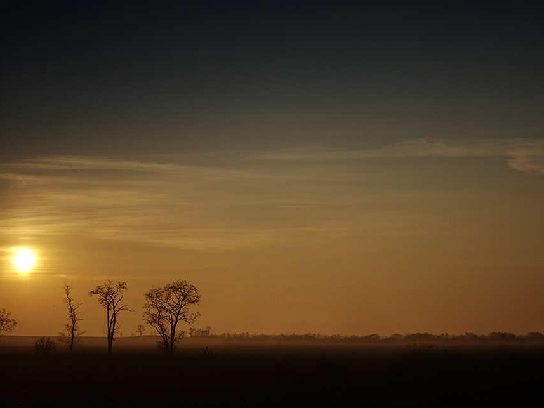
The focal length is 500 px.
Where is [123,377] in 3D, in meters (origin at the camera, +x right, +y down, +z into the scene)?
(-13.71, 16.07, 46.59)

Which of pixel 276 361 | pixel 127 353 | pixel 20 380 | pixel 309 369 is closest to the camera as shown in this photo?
pixel 20 380

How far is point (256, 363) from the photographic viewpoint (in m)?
60.4

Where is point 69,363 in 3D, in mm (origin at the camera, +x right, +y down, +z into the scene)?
(-24037, 19094, 59951)

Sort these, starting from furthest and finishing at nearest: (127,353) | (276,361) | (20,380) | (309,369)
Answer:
(127,353), (276,361), (309,369), (20,380)

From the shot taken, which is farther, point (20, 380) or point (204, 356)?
point (204, 356)

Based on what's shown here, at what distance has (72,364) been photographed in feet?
194

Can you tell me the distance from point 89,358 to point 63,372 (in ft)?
52.6

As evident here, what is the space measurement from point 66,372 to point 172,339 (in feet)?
78.7

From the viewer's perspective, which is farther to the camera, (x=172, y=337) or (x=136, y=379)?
(x=172, y=337)

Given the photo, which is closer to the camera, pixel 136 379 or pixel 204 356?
pixel 136 379

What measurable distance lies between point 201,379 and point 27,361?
1209 inches

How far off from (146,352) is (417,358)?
39.5 meters

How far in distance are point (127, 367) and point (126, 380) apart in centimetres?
1117

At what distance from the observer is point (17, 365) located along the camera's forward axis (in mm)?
57305

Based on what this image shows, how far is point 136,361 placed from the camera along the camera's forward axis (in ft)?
200

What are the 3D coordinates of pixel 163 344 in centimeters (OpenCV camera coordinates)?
(-1678, 2183, 7806)

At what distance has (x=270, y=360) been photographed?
6578 centimetres

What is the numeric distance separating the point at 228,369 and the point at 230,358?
1818 centimetres

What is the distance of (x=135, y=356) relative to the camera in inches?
2709

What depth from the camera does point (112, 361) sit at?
61566mm

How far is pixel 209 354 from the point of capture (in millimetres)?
77353

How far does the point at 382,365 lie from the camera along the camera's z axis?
195 feet
